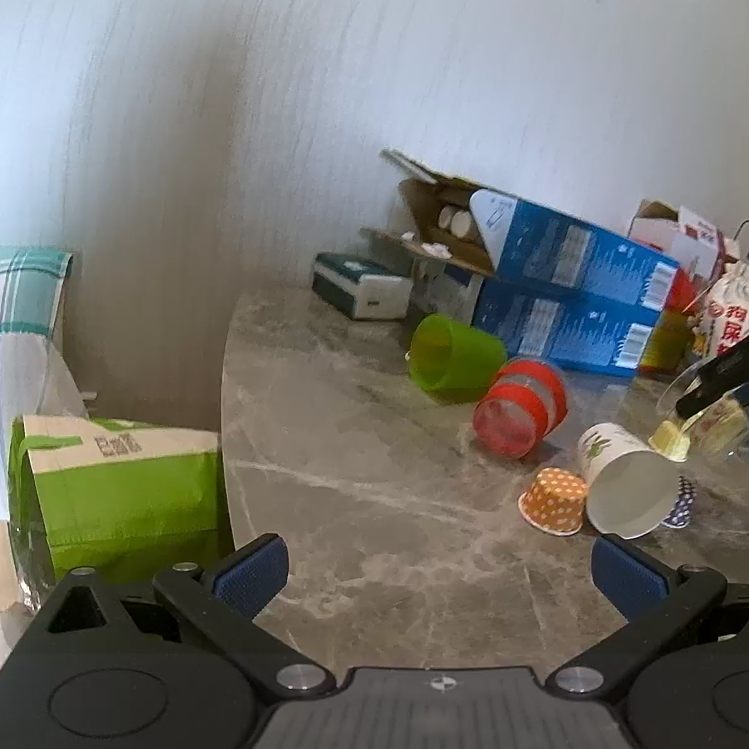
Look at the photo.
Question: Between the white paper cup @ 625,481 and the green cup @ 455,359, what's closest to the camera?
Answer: Between the white paper cup @ 625,481 and the green cup @ 455,359, the one that comes first in depth is the white paper cup.

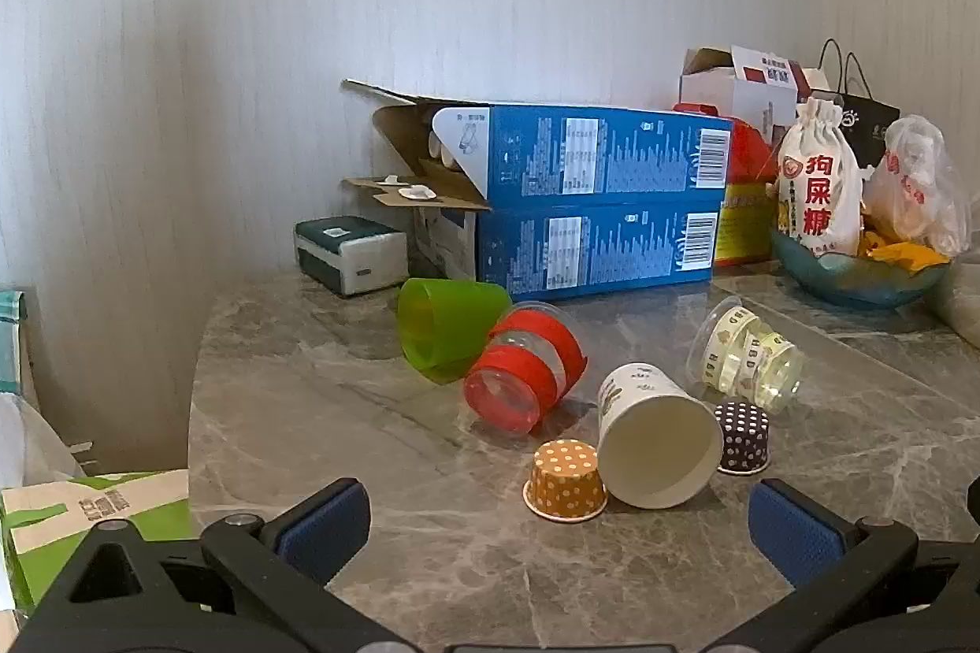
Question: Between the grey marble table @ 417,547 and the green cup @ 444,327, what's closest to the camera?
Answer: Between the grey marble table @ 417,547 and the green cup @ 444,327, the one that comes first in depth is the grey marble table.

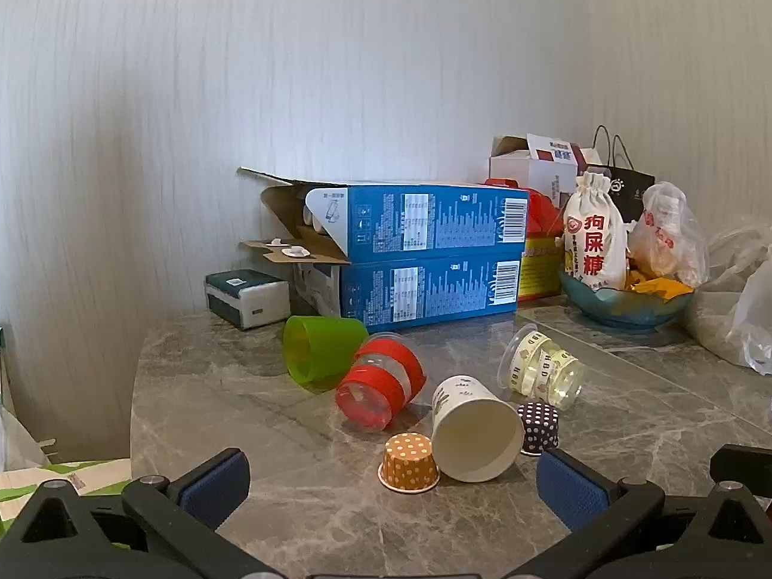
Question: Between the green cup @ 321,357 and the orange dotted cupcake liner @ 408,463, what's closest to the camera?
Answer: Between the green cup @ 321,357 and the orange dotted cupcake liner @ 408,463, the one that comes first in depth is the orange dotted cupcake liner.

